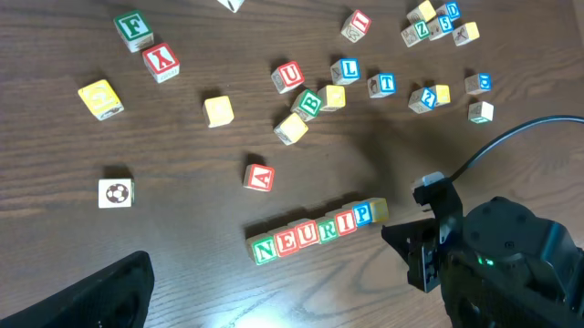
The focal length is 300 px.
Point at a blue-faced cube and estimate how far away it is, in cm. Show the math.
Position in the image: (345, 72)
Opposite edges: (331, 74), (359, 69)
Apparent size = sqrt((359 - 331)^2 + (74 - 69)^2) = 28 px
Actual size ≈ 4.2 cm
Depth = focal length * actual size / apparent size = 300 * 4.2 / 28 = 45.0 cm
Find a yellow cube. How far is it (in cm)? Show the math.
Position in the image: (217, 110)
Opposite edges: (214, 97), (221, 124)
Apparent size = sqrt((221 - 214)^2 + (124 - 97)^2) = 28 px
Actual size ≈ 3.4 cm
Depth = focal length * actual size / apparent size = 300 * 3.4 / 28 = 36.4 cm
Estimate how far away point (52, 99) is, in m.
0.328
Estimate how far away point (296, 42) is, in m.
0.445
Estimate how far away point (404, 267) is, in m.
0.488
